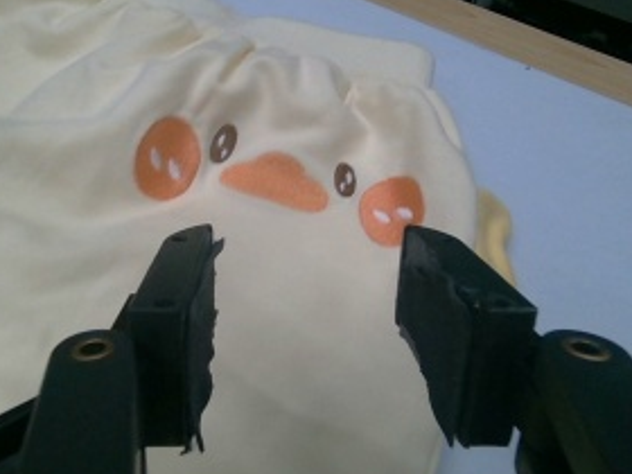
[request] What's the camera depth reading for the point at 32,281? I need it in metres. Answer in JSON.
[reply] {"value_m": 0.134}
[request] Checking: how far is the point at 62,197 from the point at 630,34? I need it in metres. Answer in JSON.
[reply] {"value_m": 1.985}
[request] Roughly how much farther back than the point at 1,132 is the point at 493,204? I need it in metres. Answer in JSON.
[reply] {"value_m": 0.054}
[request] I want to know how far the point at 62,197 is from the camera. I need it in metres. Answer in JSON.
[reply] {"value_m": 0.149}
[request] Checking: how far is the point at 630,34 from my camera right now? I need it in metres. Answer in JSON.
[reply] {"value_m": 1.680}
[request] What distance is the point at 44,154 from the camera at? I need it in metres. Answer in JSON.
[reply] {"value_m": 0.155}
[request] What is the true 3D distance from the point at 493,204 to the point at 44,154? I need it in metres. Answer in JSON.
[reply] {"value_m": 0.173}
